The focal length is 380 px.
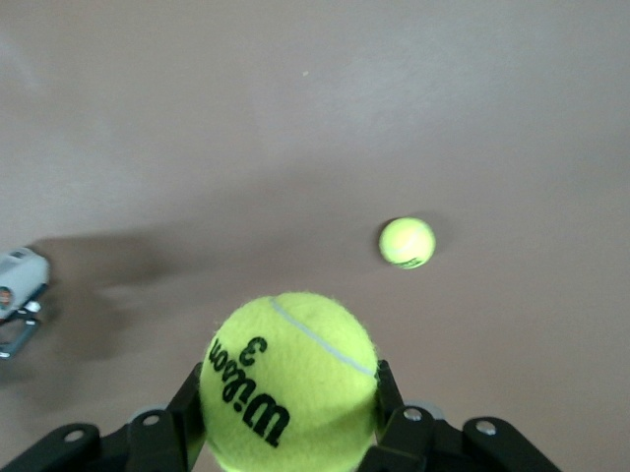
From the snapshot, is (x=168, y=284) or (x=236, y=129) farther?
(x=168, y=284)

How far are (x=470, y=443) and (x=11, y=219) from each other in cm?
67.9

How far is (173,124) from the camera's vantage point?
51.5 centimetres

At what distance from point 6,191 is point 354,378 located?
2.096 ft

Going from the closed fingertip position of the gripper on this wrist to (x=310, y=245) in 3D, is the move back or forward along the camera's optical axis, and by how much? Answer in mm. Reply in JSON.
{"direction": "forward", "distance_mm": 389}

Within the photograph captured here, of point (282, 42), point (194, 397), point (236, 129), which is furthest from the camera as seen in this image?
point (236, 129)

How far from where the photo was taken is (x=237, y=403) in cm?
11.7

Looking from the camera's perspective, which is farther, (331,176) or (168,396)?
(168,396)

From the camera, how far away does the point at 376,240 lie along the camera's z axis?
54.7 cm

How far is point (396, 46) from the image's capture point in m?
0.478

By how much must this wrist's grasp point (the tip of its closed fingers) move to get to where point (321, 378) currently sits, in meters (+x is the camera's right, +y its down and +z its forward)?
(0.012, -0.016, -0.045)

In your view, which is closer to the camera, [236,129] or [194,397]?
[194,397]

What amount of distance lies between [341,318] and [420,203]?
42.2 centimetres

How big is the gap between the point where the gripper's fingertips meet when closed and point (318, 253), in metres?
0.394

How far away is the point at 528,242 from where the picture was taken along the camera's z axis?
1.767 ft

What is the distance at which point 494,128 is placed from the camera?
1.638ft

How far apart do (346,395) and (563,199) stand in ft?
1.735

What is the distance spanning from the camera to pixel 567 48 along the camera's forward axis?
0.470 m

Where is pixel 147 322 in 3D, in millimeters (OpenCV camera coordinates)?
(-268, 133, 598)

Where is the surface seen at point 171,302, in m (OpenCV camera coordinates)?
(-0.225, 0.100, 0.586)

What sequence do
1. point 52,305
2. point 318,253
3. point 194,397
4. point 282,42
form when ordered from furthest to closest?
1. point 52,305
2. point 318,253
3. point 282,42
4. point 194,397

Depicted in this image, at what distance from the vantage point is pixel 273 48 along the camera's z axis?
484 mm

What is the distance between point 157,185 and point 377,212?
12.38 inches

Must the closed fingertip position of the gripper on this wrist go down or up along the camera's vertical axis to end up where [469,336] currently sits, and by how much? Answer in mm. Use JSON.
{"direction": "down", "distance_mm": 93}

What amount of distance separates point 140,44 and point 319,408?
0.533 metres

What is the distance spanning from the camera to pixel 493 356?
58.9cm

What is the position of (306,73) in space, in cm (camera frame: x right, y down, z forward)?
(-1.4, -21.3, 49.1)
